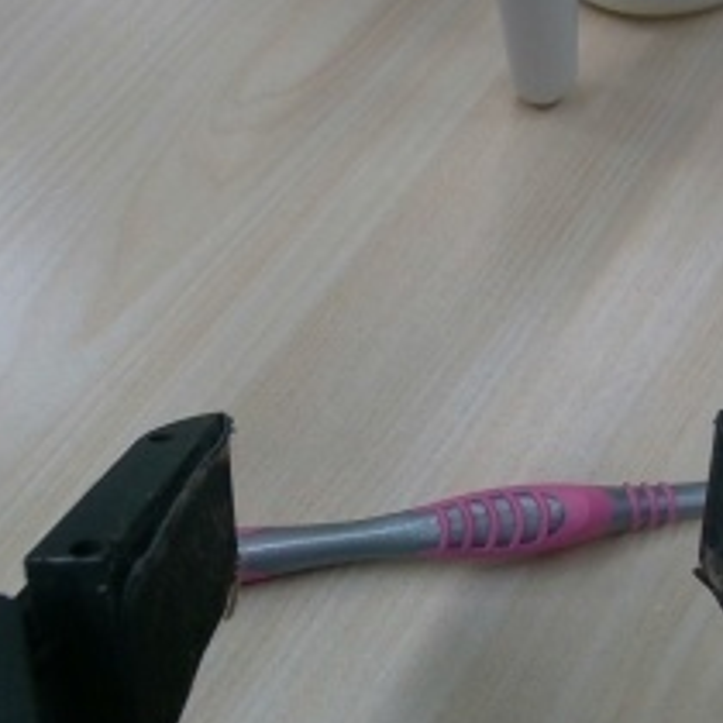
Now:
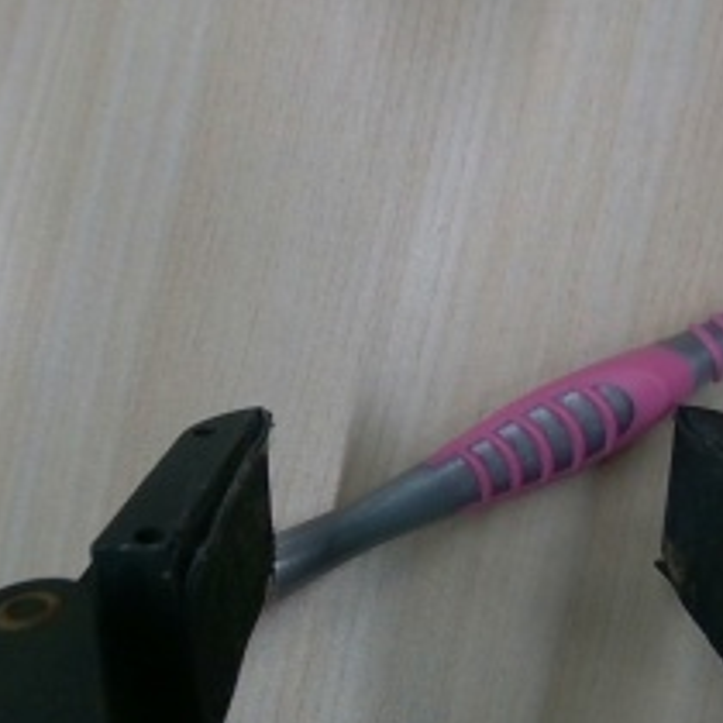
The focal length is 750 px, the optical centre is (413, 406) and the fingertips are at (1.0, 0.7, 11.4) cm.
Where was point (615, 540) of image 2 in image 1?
[524, 627]
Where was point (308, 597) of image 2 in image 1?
[282, 603]
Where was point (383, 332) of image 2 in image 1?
[419, 427]
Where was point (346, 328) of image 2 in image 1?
[394, 417]
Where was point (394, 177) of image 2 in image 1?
[466, 334]
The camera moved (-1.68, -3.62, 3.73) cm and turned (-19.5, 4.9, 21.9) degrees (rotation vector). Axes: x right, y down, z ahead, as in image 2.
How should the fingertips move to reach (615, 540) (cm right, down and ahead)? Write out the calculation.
In image 1: (524, 627)
Lens distortion: small
Without the rotation = (524, 627) rotated by (19.5, -4.9, -21.9) degrees = (481, 328)
Shift in y = 328 - 540 = -212 px
Pixels from centre = 328 - 406 = -78 px
Depth = (focal length × move down - pixels from centre × move ahead) / shift = (750 × (-3.62) - (-78) × 3.73) / (-212) = (-2715 - (-290.94)) / (-212) = -2424.06 / (-212) = 11.4 cm
Right of the camera = (x - centre x) × depth / focal length = (615 - 413) × 11.4 / 750 = 3.1 cm
Down from the camera = (y - centre y) × depth / focal length = (540 - 406) × 11.4 / 750 = 2.0 cm
Offset = (right, down, depth) - fingertips = (3.1, 2.0, 11.4) - (1.0, 0.7, 11.4) = (2.1, 1.3, 0.0) cm
Is that point where the fingertips would close? maybe
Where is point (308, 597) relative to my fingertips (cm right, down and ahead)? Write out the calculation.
In image 1: (282, 603)
Lens distortion: small
Without the rotation = (282, 603) rotated by (19.5, -4.9, -21.9) degrees = (256, 396)
Shift in y = 396 - 597 = -201 px
Pixels from centre = 396 - 406 = -10 px
Depth = (focal length × move down - pixels from centre × move ahead) / shift = (750 × (-3.62) - (-10) × 3.73) / (-201) = (-2715 - (-37.3)) / (-201) = -2677.7 / (-201) = 13.3 cm
Right of the camera = (x - centre x) × depth / focal length = (308 - 413) × 13.3 / 750 = -1.9 cm
Down from the camera = (y - centre y) × depth / focal length = (597 - 406) × 13.3 / 750 = 3.4 cm
Offset = (right, down, depth) - fingertips = (-1.9, 3.4, 13.3) - (1.0, 0.7, 11.4) = (-2.9, 2.7, 1.9) cm
Is that point where the fingertips would close? no
